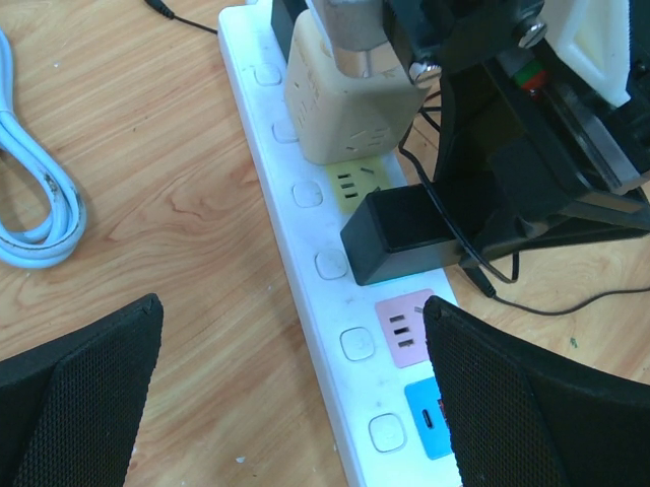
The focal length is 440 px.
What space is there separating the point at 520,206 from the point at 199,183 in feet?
0.640

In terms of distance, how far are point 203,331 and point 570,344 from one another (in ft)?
0.701

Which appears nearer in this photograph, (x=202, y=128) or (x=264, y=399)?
(x=264, y=399)

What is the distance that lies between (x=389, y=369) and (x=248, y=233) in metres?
0.110

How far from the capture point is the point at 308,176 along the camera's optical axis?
0.244 metres

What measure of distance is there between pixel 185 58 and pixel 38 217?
0.145 m

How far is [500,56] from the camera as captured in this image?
11.9 cm

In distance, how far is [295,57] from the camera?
21.7cm

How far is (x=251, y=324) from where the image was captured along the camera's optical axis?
236 mm

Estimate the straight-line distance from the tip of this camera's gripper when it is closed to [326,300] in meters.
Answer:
0.071

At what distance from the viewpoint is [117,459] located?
0.353 ft

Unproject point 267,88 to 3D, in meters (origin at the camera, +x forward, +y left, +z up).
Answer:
(0.260, 0.035, 0.092)

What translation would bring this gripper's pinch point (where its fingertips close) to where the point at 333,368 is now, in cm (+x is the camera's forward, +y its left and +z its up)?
(5.7, -1.5, -3.9)

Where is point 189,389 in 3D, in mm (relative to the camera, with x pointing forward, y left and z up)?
(218, 69, -74)

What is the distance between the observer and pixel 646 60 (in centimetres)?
11.9

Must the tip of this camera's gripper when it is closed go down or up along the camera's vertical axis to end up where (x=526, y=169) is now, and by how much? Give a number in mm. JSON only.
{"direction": "up", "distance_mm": 39}

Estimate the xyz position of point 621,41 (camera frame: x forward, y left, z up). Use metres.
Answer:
(0.101, -0.065, 0.045)

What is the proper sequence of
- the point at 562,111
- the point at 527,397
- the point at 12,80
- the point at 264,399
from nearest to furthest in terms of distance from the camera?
the point at 527,397 → the point at 562,111 → the point at 264,399 → the point at 12,80

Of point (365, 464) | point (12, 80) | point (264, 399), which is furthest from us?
point (12, 80)

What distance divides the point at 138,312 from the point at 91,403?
3.3 centimetres

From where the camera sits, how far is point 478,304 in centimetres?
26.6

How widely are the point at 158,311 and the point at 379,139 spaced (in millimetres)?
149

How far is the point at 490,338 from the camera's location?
0.106 metres

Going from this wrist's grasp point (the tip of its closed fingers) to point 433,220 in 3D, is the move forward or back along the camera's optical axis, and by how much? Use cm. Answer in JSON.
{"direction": "forward", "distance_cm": 4.6}

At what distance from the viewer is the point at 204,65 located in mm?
297

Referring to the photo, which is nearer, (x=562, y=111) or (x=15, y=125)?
(x=562, y=111)
